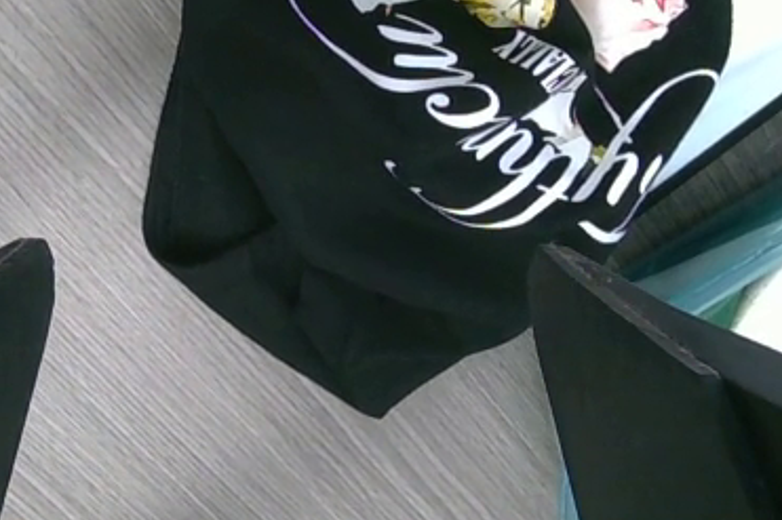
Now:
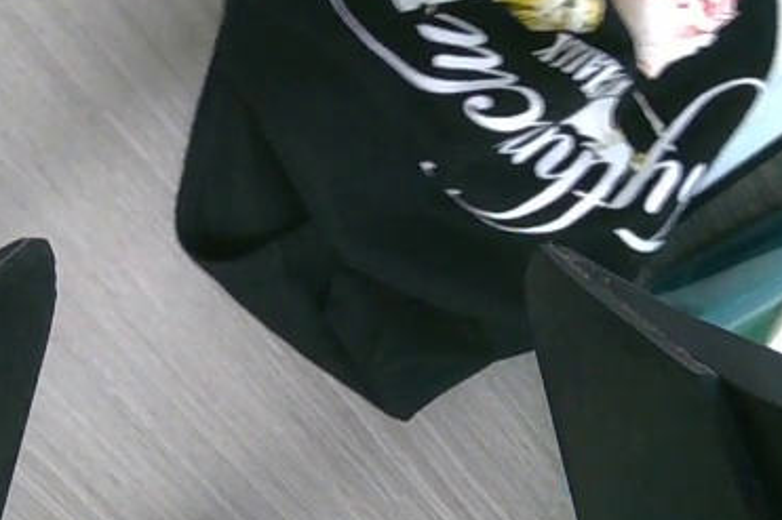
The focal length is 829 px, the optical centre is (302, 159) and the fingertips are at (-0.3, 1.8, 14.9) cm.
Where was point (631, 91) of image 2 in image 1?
[589, 85]
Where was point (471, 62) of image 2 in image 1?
[430, 60]
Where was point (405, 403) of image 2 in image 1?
[379, 400]
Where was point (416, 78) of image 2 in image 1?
[376, 78]
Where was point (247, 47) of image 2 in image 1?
[208, 51]
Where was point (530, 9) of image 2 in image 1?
[487, 7]
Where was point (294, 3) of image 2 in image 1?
[253, 6]
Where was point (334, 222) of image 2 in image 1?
[301, 223]
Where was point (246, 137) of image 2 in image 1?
[210, 142]
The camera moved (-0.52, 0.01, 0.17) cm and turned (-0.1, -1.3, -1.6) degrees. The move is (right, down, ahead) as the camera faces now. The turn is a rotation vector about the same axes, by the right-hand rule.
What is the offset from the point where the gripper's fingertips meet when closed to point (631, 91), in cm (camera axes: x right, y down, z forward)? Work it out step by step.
Match in image 1: (589, 85)
Lens distortion: small
Corrected for the turn = (589, 85) rotated by (0.1, 1.3, 1.6) degrees = (612, 91)
Shift in x = 612 − 631 = -19 px
Pixels from centre = 612 − 302 = 310 px
Depth = (focal length × move right − pixels from centre × move ahead) / shift = (829 × (-0.52) − 310 × 0.17) / (-19) = (-431.08 − 52.7) / (-19) = -483.78 / (-19) = 25.5 cm
Right of the camera = (x − centre x) × depth / focal length = (631 − 302) × 25.5 / 829 = 10.1 cm
Down from the camera = (y − centre y) × depth / focal length = (91 − 159) × 25.5 / 829 = -2.1 cm
From the fingertips = (right, down, depth) − fingertips = (10.1, -2.1, 25.5) − (-0.3, 1.8, 14.9) = (10.4, -3.9, 10.6) cm
Is that point where the fingertips would close? no
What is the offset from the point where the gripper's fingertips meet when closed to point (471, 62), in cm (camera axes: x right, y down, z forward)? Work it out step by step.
Match in image 1: (430, 60)
Lens distortion: small
Corrected for the turn = (430, 60) rotated by (0.1, 1.3, 1.6) degrees = (452, 62)
Shift in x = 452 − 471 = -19 px
Pixels from centre = 452 − 302 = 150 px
Depth = (focal length × move right − pixels from centre × move ahead) / shift = (829 × (-0.52) − 150 × 0.17) / (-19) = (-431.08 − 25.5) / (-19) = -456.58 / (-19) = 24.0 cm
Right of the camera = (x − centre x) × depth / focal length = (471 − 302) × 24.0 / 829 = 4.9 cm
Down from the camera = (y − centre y) × depth / focal length = (62 − 159) × 24.0 / 829 = -2.8 cm
From the fingertips = (right, down, depth) − fingertips = (4.9, -2.8, 24.0) − (-0.3, 1.8, 14.9) = (5.2, -4.6, 9.1) cm
Is that point where the fingertips would close? no
